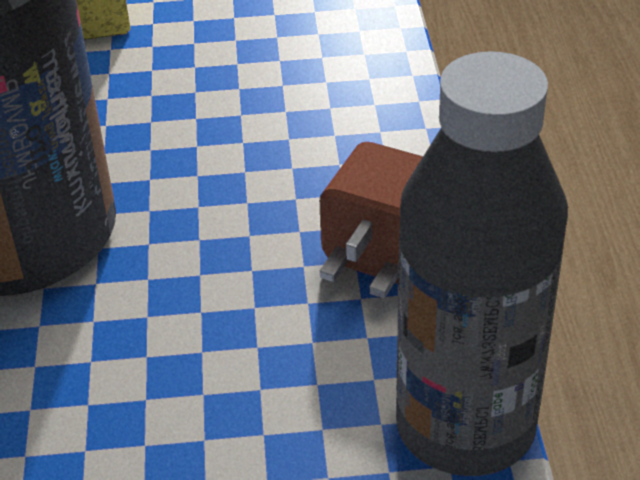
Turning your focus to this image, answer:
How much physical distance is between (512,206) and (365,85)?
25.8cm

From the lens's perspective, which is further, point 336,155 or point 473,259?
point 336,155

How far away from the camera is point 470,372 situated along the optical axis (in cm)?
39.0

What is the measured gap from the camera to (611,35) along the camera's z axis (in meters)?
2.189

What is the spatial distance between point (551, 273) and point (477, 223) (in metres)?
0.036

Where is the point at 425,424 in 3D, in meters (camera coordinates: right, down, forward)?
(0.036, 0.063, 0.417)

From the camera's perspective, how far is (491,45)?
2.177m

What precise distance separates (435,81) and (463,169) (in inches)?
10.13

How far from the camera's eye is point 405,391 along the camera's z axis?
418 millimetres

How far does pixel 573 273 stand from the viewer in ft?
5.740

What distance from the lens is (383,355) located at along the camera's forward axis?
46.9cm

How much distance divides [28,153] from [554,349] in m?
1.279

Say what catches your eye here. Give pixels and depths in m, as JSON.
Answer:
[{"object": "plug", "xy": [365, 214], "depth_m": 0.477}]

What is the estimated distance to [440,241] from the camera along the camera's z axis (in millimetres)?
359

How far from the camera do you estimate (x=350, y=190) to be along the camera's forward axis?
478 mm

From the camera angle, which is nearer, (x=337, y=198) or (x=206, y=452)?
(x=206, y=452)

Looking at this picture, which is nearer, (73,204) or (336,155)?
(73,204)

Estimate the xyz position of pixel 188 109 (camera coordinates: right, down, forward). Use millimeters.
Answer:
(-63, -63, 589)
